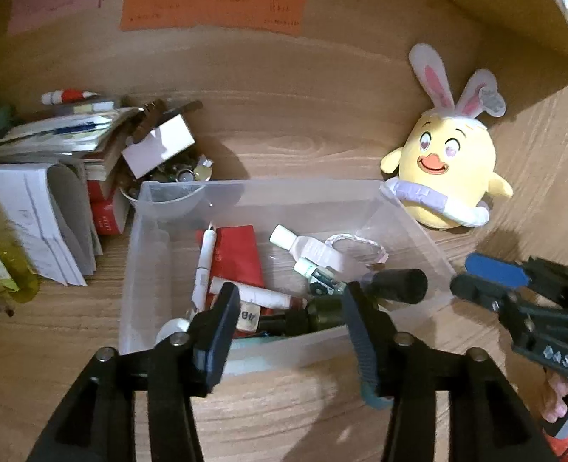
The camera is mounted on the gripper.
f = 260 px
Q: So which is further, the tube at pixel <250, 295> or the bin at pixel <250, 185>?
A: the bin
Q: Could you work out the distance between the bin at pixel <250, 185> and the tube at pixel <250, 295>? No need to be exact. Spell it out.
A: ten centimetres
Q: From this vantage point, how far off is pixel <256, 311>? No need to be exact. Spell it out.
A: twenty centimetres
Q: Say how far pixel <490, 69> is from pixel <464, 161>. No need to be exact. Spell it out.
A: twenty centimetres
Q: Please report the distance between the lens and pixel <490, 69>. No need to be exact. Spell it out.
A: twenty-seven centimetres
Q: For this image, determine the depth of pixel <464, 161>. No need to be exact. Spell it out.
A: twenty-seven centimetres
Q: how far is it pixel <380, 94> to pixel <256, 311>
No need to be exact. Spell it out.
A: thirty-three centimetres
